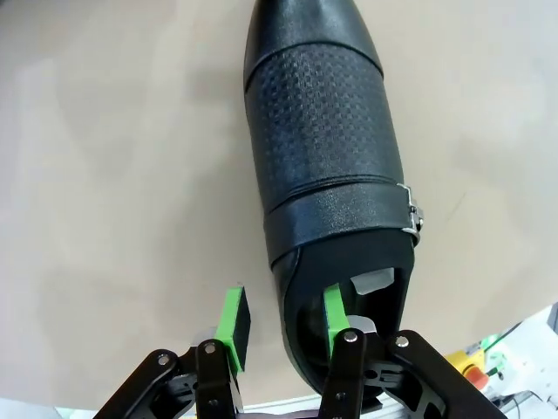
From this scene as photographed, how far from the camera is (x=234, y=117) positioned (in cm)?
19.6

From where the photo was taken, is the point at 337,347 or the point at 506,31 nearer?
the point at 337,347

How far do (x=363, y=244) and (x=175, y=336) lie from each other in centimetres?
18.7

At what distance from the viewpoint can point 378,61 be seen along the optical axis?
0.506 feet

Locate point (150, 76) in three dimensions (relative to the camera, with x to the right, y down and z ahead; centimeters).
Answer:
(-8.3, -8.9, 17.9)

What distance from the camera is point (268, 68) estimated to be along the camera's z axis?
144 millimetres

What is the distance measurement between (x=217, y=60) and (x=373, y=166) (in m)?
0.121

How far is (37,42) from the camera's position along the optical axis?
0.153 m

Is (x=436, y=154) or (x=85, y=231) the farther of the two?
(x=436, y=154)

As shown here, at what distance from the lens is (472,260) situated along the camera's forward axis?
0.859 ft

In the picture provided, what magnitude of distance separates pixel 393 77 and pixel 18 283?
1.140ft

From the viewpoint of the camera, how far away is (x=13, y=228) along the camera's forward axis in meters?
0.191

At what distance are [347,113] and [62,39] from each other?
0.198 meters

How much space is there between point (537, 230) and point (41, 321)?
1.685 feet

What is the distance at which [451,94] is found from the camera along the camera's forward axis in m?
0.210

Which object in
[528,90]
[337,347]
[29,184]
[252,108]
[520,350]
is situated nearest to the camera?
[337,347]

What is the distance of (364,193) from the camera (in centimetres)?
13.0

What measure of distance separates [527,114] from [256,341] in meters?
0.327

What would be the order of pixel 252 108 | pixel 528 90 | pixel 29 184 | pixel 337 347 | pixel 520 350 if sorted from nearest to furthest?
pixel 337 347 < pixel 252 108 < pixel 29 184 < pixel 528 90 < pixel 520 350

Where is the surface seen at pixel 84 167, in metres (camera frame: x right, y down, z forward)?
(-0.136, -0.033, 0.189)

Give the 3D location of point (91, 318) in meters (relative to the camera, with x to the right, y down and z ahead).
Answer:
(-0.158, 0.087, 0.225)

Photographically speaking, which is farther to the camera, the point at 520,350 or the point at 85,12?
the point at 520,350

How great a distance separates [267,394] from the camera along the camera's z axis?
0.903ft
